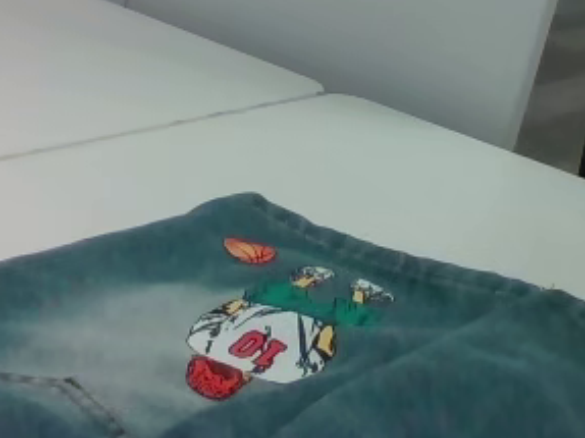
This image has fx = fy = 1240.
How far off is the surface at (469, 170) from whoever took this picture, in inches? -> 34.5 inches, roughly.
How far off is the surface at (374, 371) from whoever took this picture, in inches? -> 19.8 inches, roughly.
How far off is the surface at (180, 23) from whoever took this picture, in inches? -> 43.8 inches, roughly.
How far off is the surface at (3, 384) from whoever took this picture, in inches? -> 18.1 inches, roughly.
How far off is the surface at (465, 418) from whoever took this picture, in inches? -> 19.4 inches, roughly.
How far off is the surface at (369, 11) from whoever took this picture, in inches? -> 40.8 inches, roughly.
